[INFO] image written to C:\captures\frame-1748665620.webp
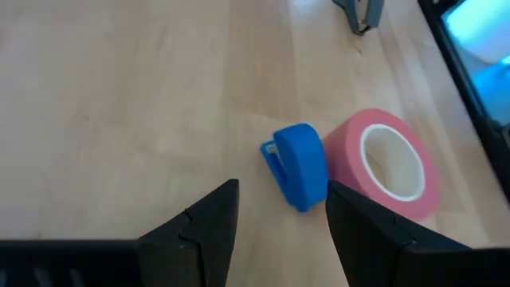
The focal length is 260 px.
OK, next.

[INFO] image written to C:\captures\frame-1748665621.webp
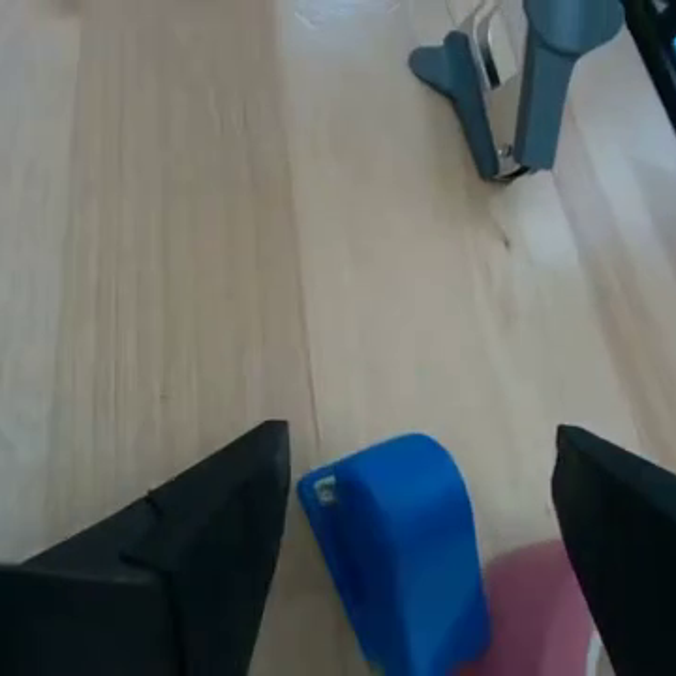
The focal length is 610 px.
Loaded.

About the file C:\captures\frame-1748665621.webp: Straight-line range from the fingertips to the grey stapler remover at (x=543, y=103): 4 inches.
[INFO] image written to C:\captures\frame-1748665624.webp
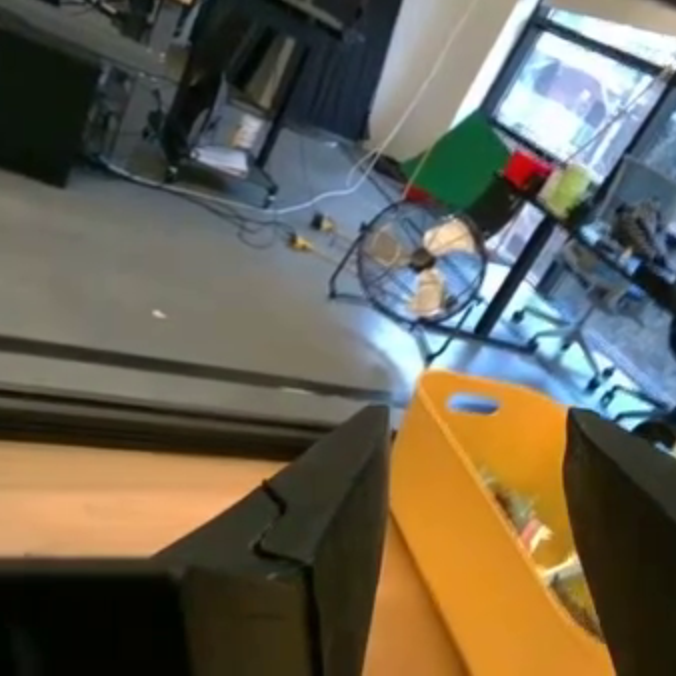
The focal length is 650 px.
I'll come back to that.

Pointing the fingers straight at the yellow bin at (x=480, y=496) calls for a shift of 1 inch right and 5 inches down.
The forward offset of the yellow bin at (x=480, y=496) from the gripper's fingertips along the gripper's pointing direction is 7 inches.
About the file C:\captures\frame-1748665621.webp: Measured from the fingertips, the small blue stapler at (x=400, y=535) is 1 inch away.
